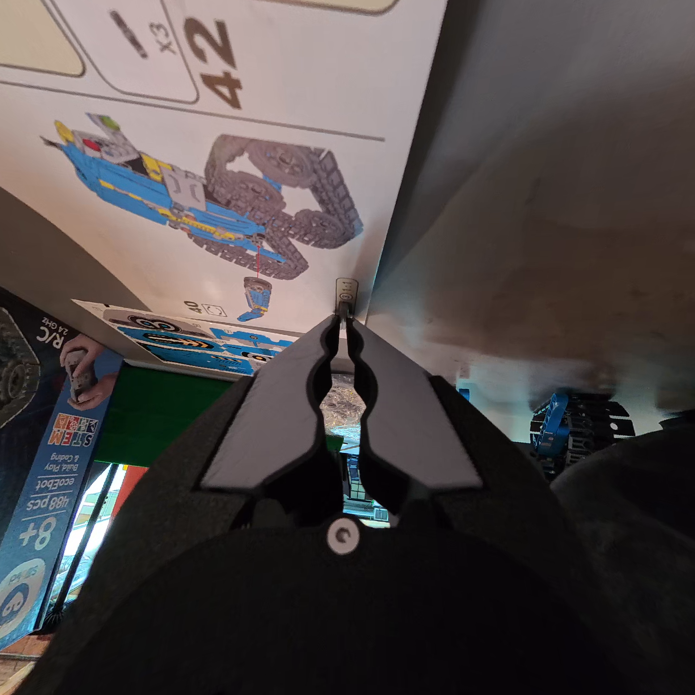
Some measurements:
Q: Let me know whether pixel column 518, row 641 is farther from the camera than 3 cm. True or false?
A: true
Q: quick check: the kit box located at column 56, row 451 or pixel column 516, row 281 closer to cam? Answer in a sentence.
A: Pixel column 516, row 281 sits closer.
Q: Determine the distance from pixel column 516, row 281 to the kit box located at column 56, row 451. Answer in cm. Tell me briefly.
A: Looks like 33.6 cm.
